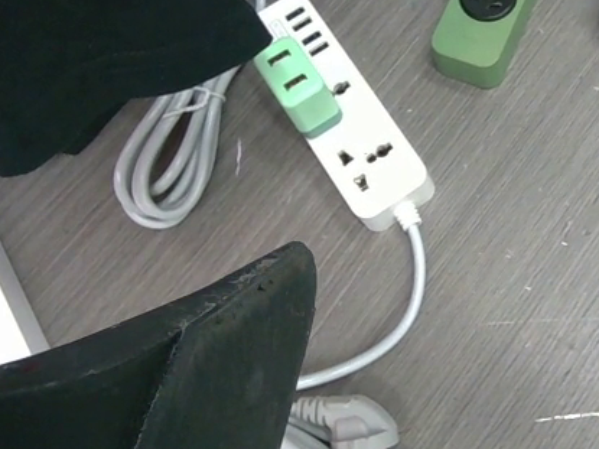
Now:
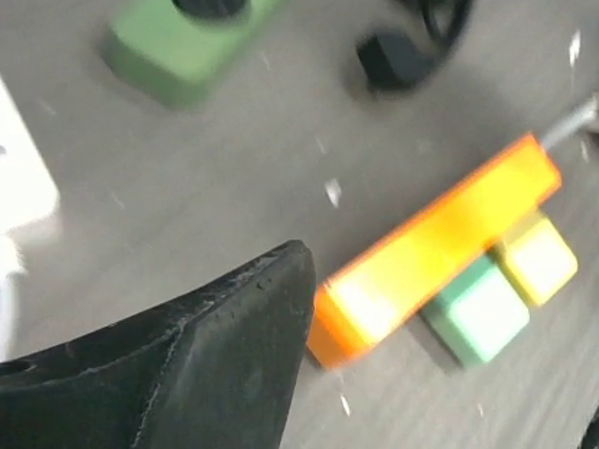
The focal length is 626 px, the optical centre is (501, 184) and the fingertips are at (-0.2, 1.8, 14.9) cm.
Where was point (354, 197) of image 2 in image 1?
out of view
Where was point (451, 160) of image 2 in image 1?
out of view
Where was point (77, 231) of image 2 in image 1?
[443, 189]
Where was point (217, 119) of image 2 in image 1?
[516, 87]
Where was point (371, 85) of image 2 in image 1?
out of view
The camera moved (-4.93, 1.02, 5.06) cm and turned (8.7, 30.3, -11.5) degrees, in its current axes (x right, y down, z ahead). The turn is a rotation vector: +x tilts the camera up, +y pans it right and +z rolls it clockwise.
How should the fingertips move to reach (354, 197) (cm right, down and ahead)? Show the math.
In image 1: out of view, so can't triangulate
Estimated depth: about 33.2 cm
Right of the camera = (x - centre x) * depth / focal length = (354 - 501) * 33.2 / 626 = -7.8 cm
Down from the camera = (y - centre y) * depth / focal length = (197 - 184) * 33.2 / 626 = 0.7 cm
Offset = (right, down, depth) - fingertips = (-7.8, 0.7, 33.2) - (-0.2, 1.8, 14.9) = (-7.6, -1.1, 18.3) cm
If I closed now, would that point be between the fingertips? no
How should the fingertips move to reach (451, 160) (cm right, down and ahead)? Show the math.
In image 1: out of view, so can't triangulate
Estimated depth: about 37.5 cm
Right of the camera = (x - centre x) * depth / focal length = (451 - 501) * 37.5 / 626 = -3.0 cm
Down from the camera = (y - centre y) * depth / focal length = (160 - 184) * 37.5 / 626 = -1.4 cm
Offset = (right, down, depth) - fingertips = (-3.0, -1.4, 37.5) - (-0.2, 1.8, 14.9) = (-2.8, -3.2, 22.6) cm
If I closed now, would that point be between the fingertips? no
